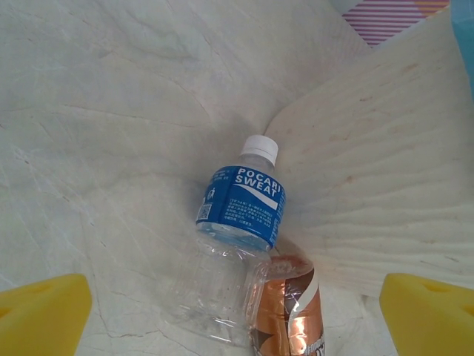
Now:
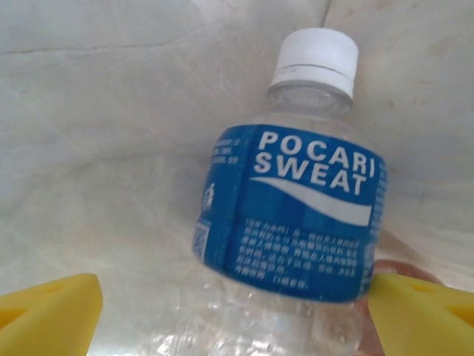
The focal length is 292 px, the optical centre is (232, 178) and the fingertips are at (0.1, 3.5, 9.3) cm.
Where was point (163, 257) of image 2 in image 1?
[173, 230]
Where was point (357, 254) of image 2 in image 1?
[271, 220]
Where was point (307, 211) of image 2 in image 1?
[254, 198]
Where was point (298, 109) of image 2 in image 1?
[252, 164]
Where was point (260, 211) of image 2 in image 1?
[236, 196]
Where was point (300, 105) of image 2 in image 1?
[253, 163]
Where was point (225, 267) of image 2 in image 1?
[219, 217]
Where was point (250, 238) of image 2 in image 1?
[231, 206]
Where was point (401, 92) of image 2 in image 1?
[293, 166]
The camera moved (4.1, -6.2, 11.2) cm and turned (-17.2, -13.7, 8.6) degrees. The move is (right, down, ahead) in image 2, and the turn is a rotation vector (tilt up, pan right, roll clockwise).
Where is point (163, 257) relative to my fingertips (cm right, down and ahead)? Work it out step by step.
In image 1: (173, 230)
Lens distortion: small
Without the rotation = (173, 230) rotated by (17.2, 13.7, -8.6) degrees = (246, 144)
Disparity in y = 144 − 257 = -113 px
Pixels from centre = 144 − 178 = -34 px
Depth = (focal length × move down − pixels from centre × move ahead) ÷ disparity = (292 × (-6.2) − (-34) × 11.2) ÷ (-113) = (-1810.4 − (-380.8)) ÷ (-113) = -1429.6 ÷ (-113) = 12.7 cm
Right of the camera = (x − centre x) × depth ÷ focal length = (163 − 232) × 12.7 ÷ 292 = -3.0 cm
Down from the camera = (y − centre y) × depth ÷ focal length = (257 − 178) × 12.7 ÷ 292 = 3.4 cm
From the fingertips = (right, down, depth) − fingertips = (-3.0, 3.4, 12.7) − (0.1, 3.5, 9.3) = (-3.1, -0.1, 3.4) cm
Between the fingers? no
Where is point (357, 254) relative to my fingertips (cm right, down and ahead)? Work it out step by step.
In image 1: (271, 220)
Lens distortion: small
Without the rotation = (271, 220) rotated by (17.2, 13.7, -8.6) degrees = (346, 119)
Disparity in y = 119 − 254 = -135 px
Pixels from centre = 119 − 178 = -59 px
Depth = (focal length × move down − pixels from centre × move ahead) ÷ disparity = (292 × (-6.2) − (-59) × 11.2) ÷ (-135) = (-1810.4 − (-660.8)) ÷ (-135) = -1149.6 ÷ (-135) = 8.5 cm
Right of the camera = (x − centre x) × depth ÷ focal length = (357 − 232) × 8.5 ÷ 292 = 3.6 cm
Down from the camera = (y − centre y) × depth ÷ focal length = (254 − 178) × 8.5 ÷ 292 = 2.2 cm
From the fingertips = (right, down, depth) − fingertips = (3.6, 2.2, 8.5) − (0.1, 3.5, 9.3) = (3.5, -1.3, -0.8) cm
Between the fingers? maybe
